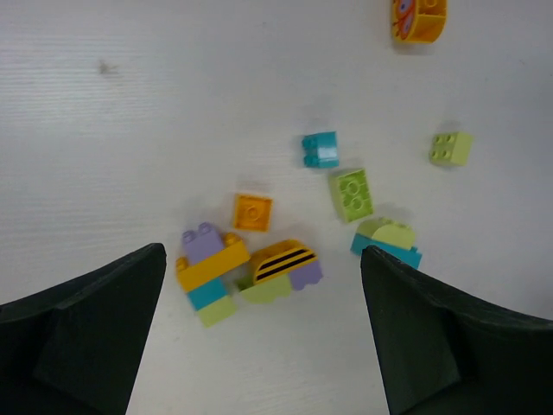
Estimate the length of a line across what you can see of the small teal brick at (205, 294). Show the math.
Physical span ≈ 3.1 cm
Edges: (191, 302), (224, 285)
Span in the image = √((224 - 191)² + (302 - 285)²) = 37 px
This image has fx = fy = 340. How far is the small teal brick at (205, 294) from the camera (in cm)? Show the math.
Depth = focal length · physical span / span in the image = 340 · 3.1 / 37 = 28.5 cm
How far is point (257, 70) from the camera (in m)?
0.304
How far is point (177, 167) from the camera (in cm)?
29.9
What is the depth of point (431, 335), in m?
0.081
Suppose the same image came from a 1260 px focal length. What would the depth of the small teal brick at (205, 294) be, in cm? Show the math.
Depth = focal length · physical span / span in the image = 1260 · 3.1 / 37 = 105.6 cm
